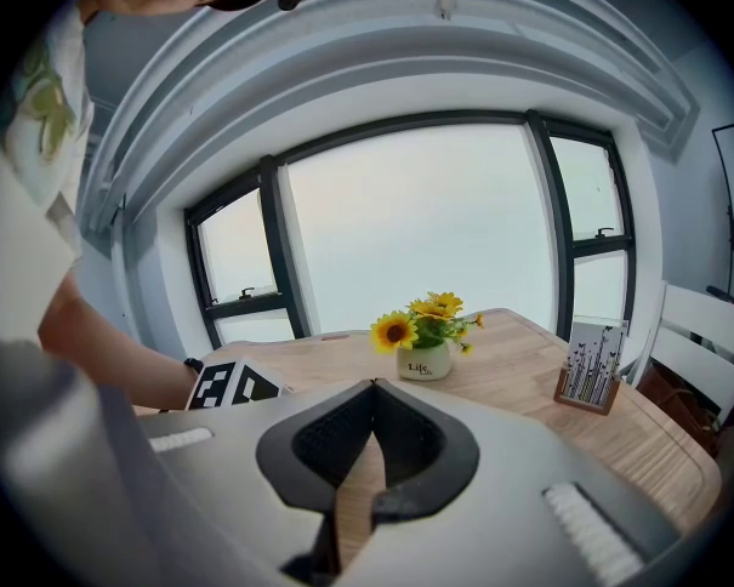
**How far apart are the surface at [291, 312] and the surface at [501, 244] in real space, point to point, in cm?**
approx. 128.7 cm

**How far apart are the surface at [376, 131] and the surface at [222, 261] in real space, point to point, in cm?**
approx. 139.5 cm

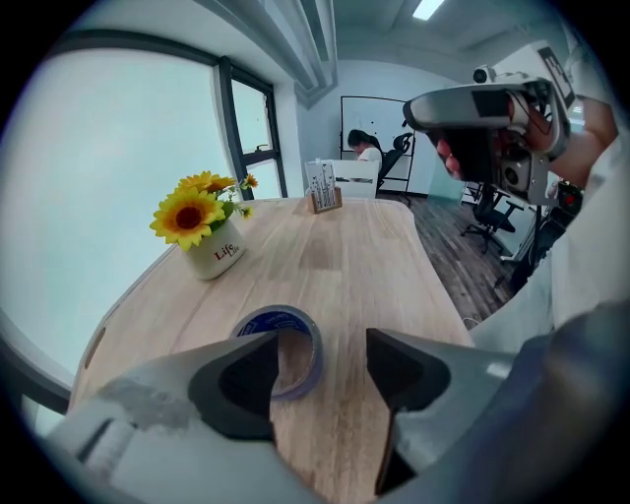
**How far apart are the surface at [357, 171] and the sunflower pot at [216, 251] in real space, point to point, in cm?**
approx. 82.3 cm

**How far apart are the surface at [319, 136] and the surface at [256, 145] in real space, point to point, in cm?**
approx. 127.9 cm

